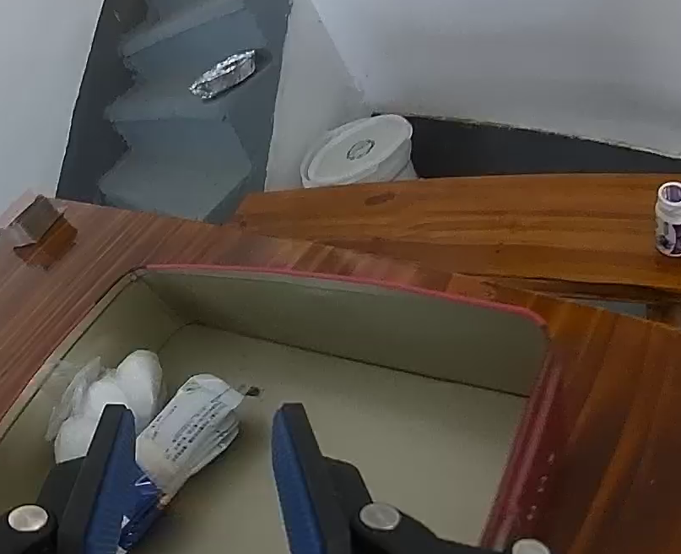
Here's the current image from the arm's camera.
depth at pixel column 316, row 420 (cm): 22.7
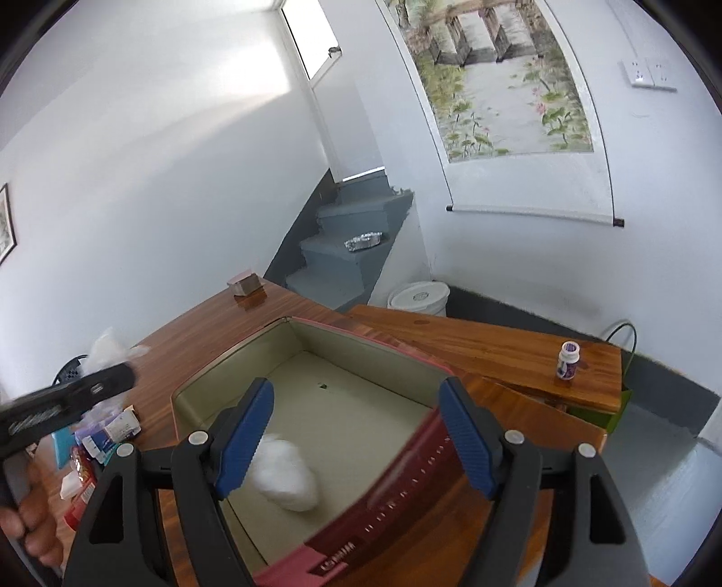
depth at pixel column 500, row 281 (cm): 112.7
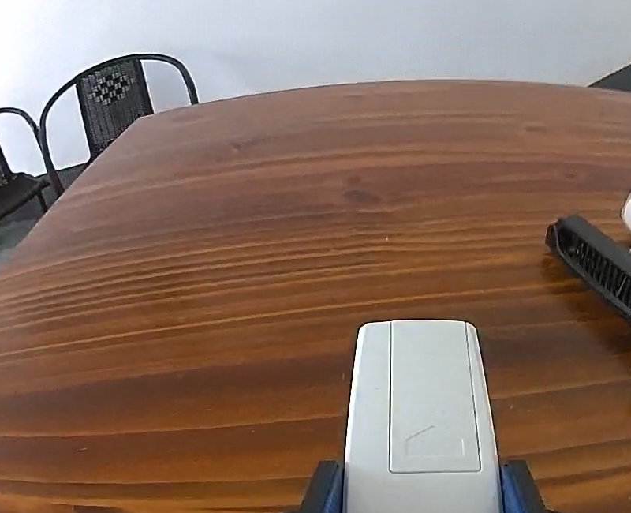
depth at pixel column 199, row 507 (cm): 16.7
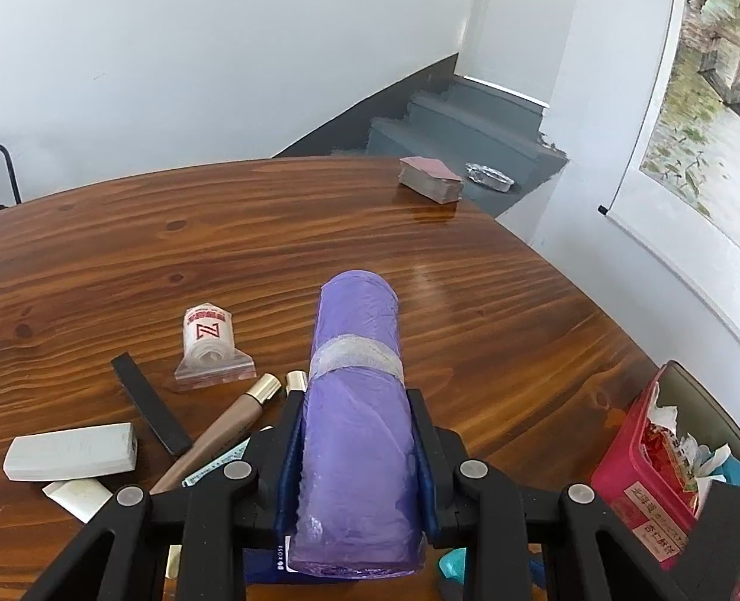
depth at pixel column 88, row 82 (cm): 99.7
